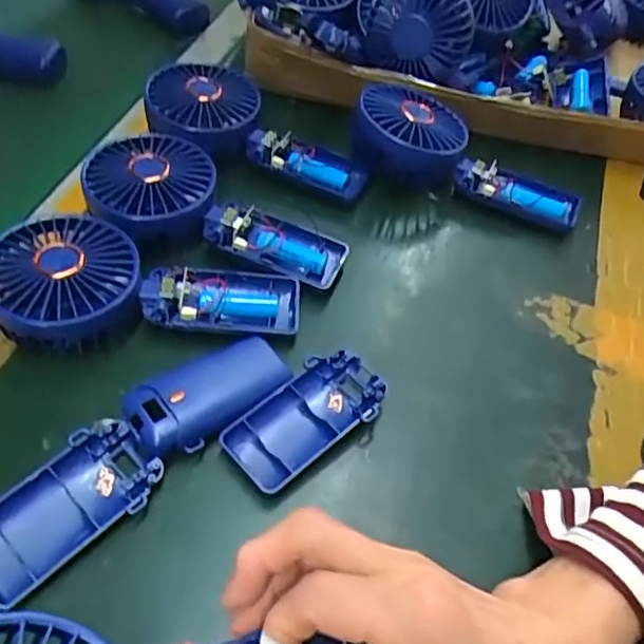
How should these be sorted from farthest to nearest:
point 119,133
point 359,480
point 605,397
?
point 119,133 → point 605,397 → point 359,480

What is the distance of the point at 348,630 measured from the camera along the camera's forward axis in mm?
214

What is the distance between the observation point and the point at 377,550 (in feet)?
0.759

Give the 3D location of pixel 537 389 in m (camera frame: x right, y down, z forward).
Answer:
(0.133, 0.041, 0.382)

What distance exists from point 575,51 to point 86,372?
0.551 meters

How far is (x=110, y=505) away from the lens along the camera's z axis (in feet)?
1.037

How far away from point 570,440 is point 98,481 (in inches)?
10.30

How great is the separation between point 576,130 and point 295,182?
9.15 inches

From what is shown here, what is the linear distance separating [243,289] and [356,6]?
31.0 centimetres

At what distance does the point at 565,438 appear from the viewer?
358 millimetres

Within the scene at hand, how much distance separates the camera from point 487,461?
348mm

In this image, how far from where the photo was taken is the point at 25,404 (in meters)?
0.354

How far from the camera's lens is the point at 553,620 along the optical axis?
0.789 feet

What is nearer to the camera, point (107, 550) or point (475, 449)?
point (107, 550)

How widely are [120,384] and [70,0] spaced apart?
20.86 inches

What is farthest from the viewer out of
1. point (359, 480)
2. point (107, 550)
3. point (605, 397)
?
point (605, 397)

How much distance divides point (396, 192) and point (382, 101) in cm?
6.9

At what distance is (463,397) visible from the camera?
37.7 cm

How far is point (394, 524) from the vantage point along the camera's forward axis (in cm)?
32.2

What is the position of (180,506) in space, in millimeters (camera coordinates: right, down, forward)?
(-73, 94, 317)

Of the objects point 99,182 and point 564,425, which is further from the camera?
point 99,182

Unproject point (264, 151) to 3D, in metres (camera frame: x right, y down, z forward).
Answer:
(-0.045, -0.132, 0.481)

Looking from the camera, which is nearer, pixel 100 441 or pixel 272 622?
pixel 272 622
